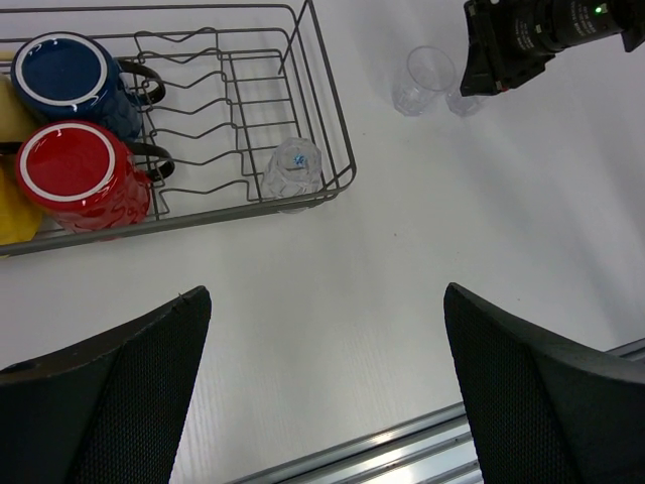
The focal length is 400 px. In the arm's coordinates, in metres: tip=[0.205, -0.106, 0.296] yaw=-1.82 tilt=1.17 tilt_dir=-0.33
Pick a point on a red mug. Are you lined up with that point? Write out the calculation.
Red mug: pixel (77, 171)
Going straight down, the gripper lands at: (271, 334)
Error right in the image: about -0.170 m
Error up in the image: about 0.120 m
Image right, in the arm's axes = (cos(yaw), sin(yaw)) = (cos(-1.82), sin(-1.82)) = (-0.247, -0.969)
Image up, in the arm's axes = (-sin(yaw), cos(yaw)) = (0.969, -0.247)
Move = error right * image right + error up * image up = -0.170 * (-0.247, -0.969) + 0.120 * (0.969, -0.247) = (0.158, 0.135) m
Goal = tip + move = (0.205, -0.106) + (0.158, 0.135) = (0.363, 0.029) m
Length of the move = sqrt(0.158^2 + 0.135^2) = 0.208 m
Lined up (within 0.02 m)? 0.208 >= 0.02, so no
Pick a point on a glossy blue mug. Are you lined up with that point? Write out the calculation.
Glossy blue mug: pixel (66, 76)
Going straight down, the gripper lands at: (271, 334)
Error right in the image: about -0.192 m
Error up in the image: about 0.208 m
Image right, in the arm's axes = (cos(yaw), sin(yaw)) = (cos(-1.82), sin(-1.82)) = (-0.247, -0.969)
Image up, in the arm's axes = (-sin(yaw), cos(yaw)) = (0.969, -0.247)
Move = error right * image right + error up * image up = -0.192 * (-0.247, -0.969) + 0.208 * (0.969, -0.247) = (0.249, 0.135) m
Goal = tip + move = (0.205, -0.106) + (0.249, 0.135) = (0.454, 0.029) m
Length of the move = sqrt(0.249^2 + 0.135^2) = 0.283 m
Lined up (within 0.02 m)? 0.283 >= 0.02, so no
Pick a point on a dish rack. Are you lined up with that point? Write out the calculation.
Dish rack: pixel (243, 68)
Going straight down, the gripper lands at: (271, 334)
Error right in the image: about -0.049 m
Error up in the image: about 0.324 m
Image right, in the arm's axes = (cos(yaw), sin(yaw)) = (cos(-1.82), sin(-1.82)) = (-0.247, -0.969)
Image up, in the arm's axes = (-sin(yaw), cos(yaw)) = (0.969, -0.247)
Move = error right * image right + error up * image up = -0.049 * (-0.247, -0.969) + 0.324 * (0.969, -0.247) = (0.326, -0.033) m
Goal = tip + move = (0.205, -0.106) + (0.326, -0.033) = (0.531, -0.139) m
Length of the move = sqrt(0.326^2 + (-0.033)^2) = 0.328 m
Lined up (within 0.02 m)? 0.328 >= 0.02, so no
